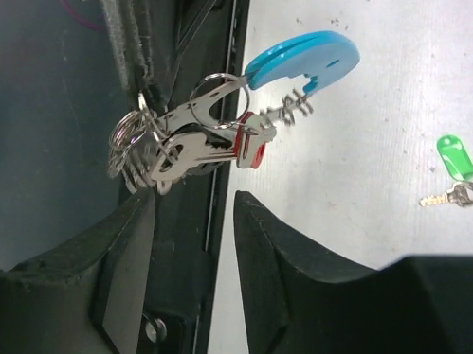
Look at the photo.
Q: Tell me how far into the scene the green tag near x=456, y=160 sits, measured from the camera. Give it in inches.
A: 15.0 inches
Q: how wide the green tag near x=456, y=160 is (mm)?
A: 24 millimeters
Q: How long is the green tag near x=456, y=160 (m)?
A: 0.049 meters
